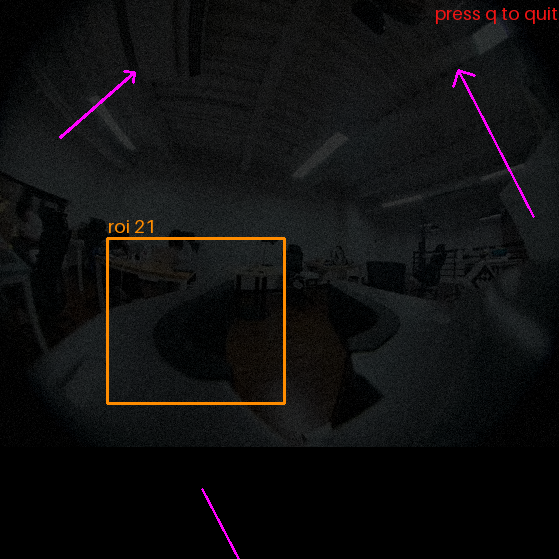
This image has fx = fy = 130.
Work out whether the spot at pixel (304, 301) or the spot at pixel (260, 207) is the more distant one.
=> The spot at pixel (260, 207).
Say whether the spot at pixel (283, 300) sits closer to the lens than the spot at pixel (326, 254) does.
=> Yes.
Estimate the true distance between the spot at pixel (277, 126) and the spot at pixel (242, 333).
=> Around 2.84 m.
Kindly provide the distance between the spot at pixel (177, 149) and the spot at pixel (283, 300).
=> Around 3.74 m.
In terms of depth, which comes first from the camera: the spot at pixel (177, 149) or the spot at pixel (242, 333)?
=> The spot at pixel (242, 333).
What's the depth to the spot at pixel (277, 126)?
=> Around 1.78 m.
